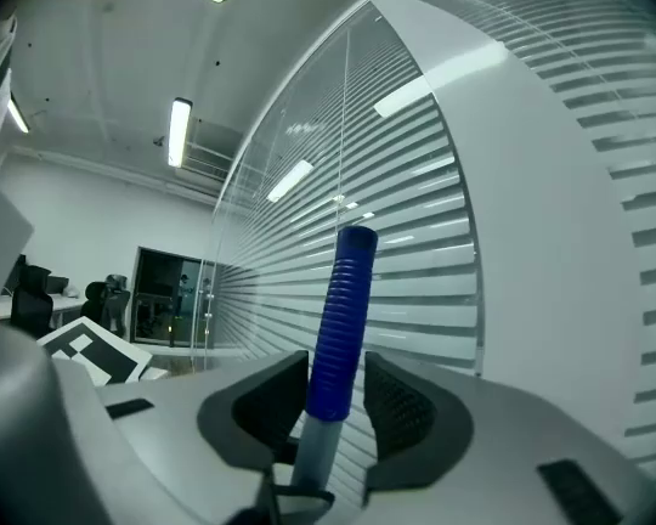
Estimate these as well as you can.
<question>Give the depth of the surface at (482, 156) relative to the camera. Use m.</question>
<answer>About 0.107 meters</answer>
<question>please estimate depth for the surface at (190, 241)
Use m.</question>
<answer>About 3.084 meters</answer>
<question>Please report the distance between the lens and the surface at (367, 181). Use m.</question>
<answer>About 0.241 meters</answer>
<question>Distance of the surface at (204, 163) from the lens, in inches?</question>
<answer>About 101.2 inches</answer>
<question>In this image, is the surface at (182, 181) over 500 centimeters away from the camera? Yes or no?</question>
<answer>No</answer>
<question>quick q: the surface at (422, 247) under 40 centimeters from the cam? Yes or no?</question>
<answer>Yes</answer>
